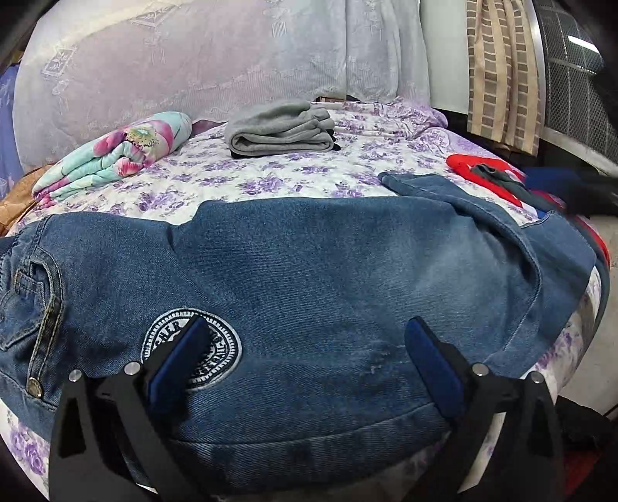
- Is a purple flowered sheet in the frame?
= Yes
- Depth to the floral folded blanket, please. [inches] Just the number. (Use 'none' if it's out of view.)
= 14.1
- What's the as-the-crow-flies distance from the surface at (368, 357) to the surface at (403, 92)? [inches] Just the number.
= 44.5
